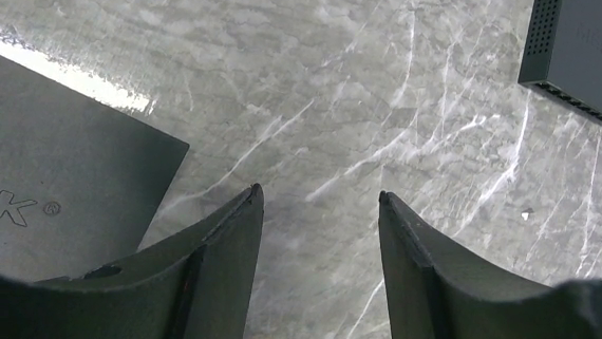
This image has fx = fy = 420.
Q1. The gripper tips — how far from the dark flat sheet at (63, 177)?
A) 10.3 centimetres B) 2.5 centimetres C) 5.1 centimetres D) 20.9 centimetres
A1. A) 10.3 centimetres

